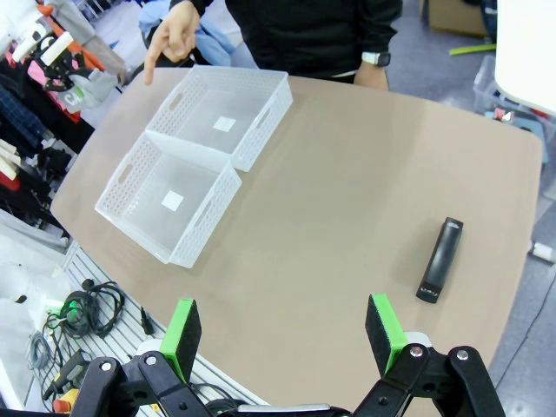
which of the point at <29, 278> and the stapler at <439, 259> does the camera see from farther away
=> the point at <29, 278>
need distance the stapler at <439, 259> to the point at <29, 278>
Don't use digits.
=> one hundred one centimetres
distance from the point at <454, 115> to the point at <228, 294>? Don't use digits.
=> fifty-two centimetres
Who's farther from the camera here, the point at <320, 380> or the point at <489, 61>?
=> the point at <489, 61>
Is the separation between the point at <228, 294> and the camera under 70 centimetres?
=> yes
Report the depth value at the point at <454, 115>. Don't use digits.
=> fifty centimetres
Need depth of the point at <240, 281> from the camera. Don't use digits.
=> fifty-two centimetres
Give an estimate of the distance between the point at <148, 29> and the point at <240, 281>. Don't use digits.
=> two hundred twenty-seven centimetres
